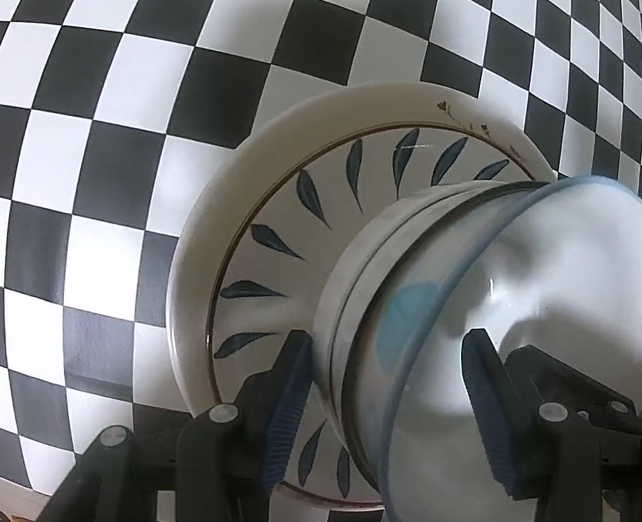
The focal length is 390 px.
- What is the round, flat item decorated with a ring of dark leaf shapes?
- A plate
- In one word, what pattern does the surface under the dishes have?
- Checkered
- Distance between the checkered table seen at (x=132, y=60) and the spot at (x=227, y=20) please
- around 4.9 cm
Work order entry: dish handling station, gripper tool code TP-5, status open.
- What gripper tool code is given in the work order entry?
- The gripper tool code is TP-5.
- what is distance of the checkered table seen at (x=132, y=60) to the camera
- around 14.7 cm
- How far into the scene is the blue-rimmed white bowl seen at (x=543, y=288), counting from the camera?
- around 13.1 cm
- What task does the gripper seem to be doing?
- It seems to be stacking or unstacking bowls on a plate.
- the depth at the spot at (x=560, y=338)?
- around 13.1 cm
